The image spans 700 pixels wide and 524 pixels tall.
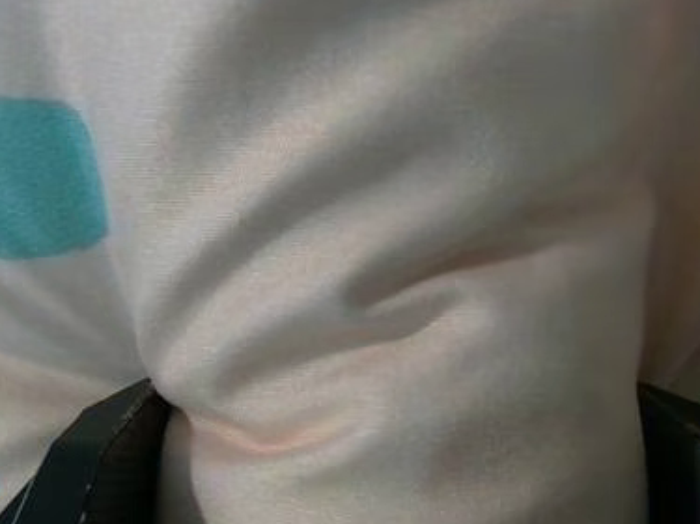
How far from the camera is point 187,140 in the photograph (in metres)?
0.074

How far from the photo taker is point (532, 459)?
0.252ft

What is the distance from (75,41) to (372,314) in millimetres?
42

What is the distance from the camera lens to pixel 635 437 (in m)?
0.086

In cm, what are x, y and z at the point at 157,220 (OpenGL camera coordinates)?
(-2.0, 0.4, -7.9)

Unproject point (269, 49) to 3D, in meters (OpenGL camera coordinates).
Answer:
(-0.007, 0.019, -0.070)

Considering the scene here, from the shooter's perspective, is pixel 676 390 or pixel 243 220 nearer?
pixel 243 220

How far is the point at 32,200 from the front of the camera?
0.286ft

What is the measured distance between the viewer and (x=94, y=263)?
0.092 meters

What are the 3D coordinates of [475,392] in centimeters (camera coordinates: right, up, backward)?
(1.2, -1.3, -7.5)

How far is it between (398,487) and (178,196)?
3.7 cm

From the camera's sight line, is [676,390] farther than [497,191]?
Yes

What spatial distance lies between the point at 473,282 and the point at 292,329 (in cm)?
1.9

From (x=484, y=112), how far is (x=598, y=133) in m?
0.015

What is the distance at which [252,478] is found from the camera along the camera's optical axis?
3.18 inches

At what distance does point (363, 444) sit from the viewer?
7.4 cm

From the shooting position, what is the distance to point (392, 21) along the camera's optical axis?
0.071 metres

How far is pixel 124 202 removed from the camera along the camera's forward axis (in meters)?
0.081

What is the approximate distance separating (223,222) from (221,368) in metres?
0.017

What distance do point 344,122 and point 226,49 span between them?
0.041 feet
